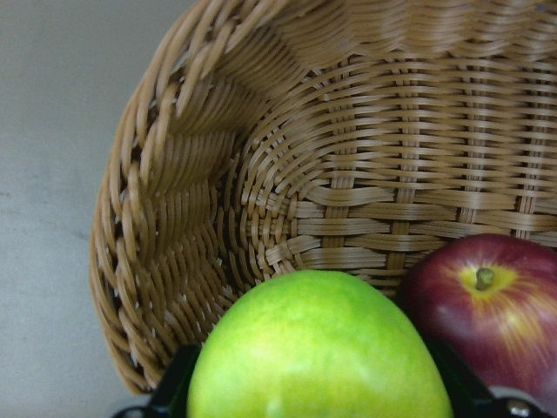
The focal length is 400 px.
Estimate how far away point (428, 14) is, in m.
0.16
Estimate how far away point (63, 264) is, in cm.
20.6
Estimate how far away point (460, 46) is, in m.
0.19
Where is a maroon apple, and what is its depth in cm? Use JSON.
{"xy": [480, 295], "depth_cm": 15.8}
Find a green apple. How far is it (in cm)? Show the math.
Position in the image: (314, 344)
Edges: (204, 344), (424, 344)
Apparent span = 424 - 204 = 220 px
Actual span: about 7.0 cm
Depth = focal length * actual span / apparent span = 400 * 7.0 / 220 = 12.7 cm
